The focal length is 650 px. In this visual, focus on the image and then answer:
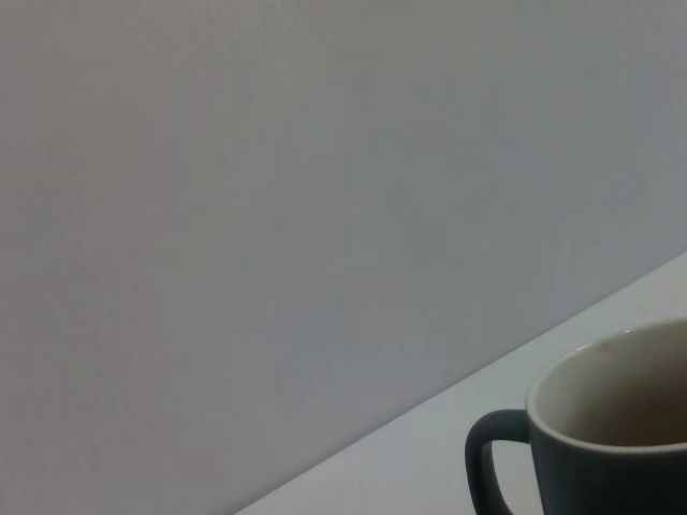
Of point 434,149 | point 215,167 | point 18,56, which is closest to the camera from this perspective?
point 18,56

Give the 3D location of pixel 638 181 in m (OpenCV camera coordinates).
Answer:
(0.251, -0.066, 0.550)

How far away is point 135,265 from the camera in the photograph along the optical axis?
1.277 ft

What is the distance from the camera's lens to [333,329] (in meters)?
0.453

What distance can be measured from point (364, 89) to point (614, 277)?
0.900ft

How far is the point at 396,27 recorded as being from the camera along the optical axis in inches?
17.40

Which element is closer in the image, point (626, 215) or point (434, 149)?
point (434, 149)

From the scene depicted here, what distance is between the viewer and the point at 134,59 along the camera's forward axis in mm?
377

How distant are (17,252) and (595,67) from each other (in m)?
0.431

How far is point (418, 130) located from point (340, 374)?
0.593ft

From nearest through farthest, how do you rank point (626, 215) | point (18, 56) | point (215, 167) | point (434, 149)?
point (18, 56)
point (215, 167)
point (434, 149)
point (626, 215)

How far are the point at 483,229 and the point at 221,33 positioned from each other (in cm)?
23.4

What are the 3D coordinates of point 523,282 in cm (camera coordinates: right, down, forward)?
(14.7, 1.8, 51.7)

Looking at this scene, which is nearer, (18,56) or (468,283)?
(18,56)

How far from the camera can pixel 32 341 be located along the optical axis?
1.213ft

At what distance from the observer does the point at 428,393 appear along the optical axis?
0.501 m

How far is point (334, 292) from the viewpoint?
450 millimetres

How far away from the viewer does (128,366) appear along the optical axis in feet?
1.291

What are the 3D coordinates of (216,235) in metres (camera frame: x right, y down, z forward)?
(-0.075, -0.016, 0.408)

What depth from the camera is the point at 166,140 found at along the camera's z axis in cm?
38.9

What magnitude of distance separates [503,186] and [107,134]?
0.934 feet

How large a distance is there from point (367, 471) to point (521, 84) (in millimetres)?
301
